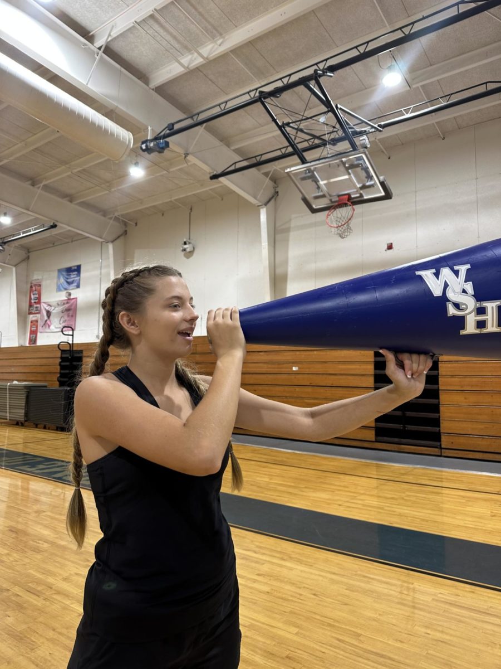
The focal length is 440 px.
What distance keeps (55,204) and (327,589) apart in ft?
32.5

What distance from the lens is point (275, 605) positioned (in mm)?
2156

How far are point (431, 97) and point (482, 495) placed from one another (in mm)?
5509

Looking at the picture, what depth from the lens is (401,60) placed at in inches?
221

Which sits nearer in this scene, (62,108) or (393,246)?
(62,108)

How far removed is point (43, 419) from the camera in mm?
8945

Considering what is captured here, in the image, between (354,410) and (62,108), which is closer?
(354,410)

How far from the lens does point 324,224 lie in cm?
820

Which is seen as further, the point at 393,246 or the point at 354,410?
the point at 393,246

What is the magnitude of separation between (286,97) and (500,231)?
3.71 m

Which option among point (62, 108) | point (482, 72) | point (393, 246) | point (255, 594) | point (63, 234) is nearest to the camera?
point (255, 594)

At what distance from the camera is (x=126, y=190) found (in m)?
9.63

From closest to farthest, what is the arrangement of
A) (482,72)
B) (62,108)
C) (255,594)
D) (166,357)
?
(166,357), (255,594), (62,108), (482,72)

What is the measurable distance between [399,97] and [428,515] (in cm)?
572

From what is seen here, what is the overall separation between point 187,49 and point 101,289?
22.6ft

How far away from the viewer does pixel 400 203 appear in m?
7.45

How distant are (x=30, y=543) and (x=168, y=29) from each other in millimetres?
5597

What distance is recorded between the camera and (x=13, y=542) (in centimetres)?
299

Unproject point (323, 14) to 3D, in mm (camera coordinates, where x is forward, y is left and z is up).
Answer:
(5016, -836, 3645)

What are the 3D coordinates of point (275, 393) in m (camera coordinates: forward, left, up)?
(7.84, -0.45, -1.06)

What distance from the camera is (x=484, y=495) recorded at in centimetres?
415

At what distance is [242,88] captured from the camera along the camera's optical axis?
245 inches

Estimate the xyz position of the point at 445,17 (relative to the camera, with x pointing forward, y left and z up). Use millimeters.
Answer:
(4824, -2143, 3476)
